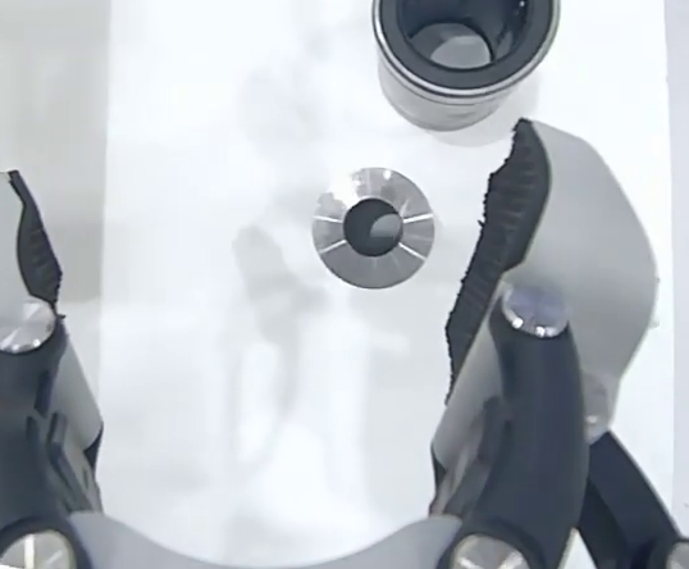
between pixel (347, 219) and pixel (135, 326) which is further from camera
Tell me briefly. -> That would be pixel (135, 326).
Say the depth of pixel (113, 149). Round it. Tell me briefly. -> Looks like 25 cm.
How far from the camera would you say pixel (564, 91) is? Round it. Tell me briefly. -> Approximately 23 cm.
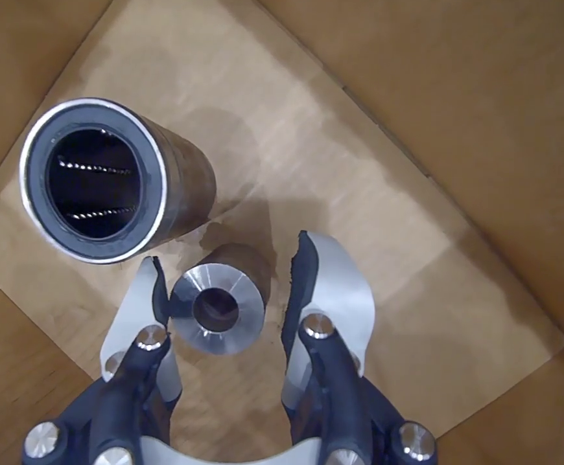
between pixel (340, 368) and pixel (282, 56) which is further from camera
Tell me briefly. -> That would be pixel (282, 56).
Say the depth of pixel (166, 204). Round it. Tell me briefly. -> Looks like 9 cm.
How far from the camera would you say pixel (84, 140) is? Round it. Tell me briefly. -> Approximately 9 cm.
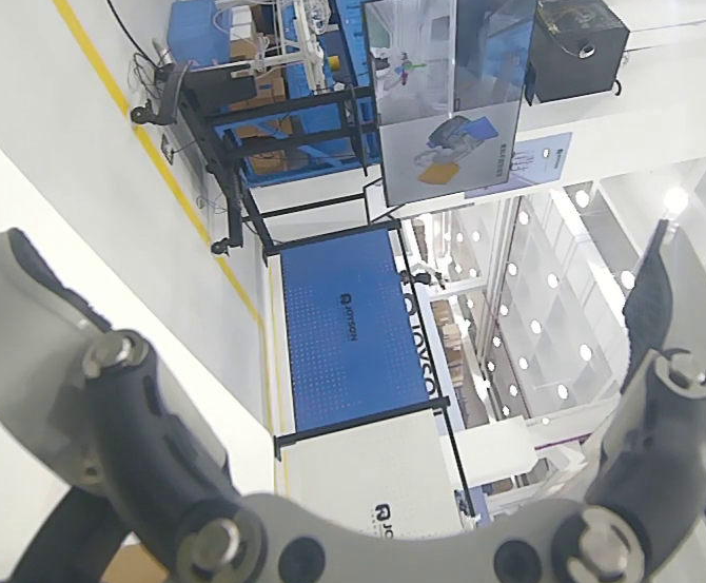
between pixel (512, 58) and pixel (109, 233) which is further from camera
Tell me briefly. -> That would be pixel (512, 58).
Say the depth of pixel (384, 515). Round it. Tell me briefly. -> Looks like 312 cm.
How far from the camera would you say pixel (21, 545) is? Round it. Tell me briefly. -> Approximately 35 cm.
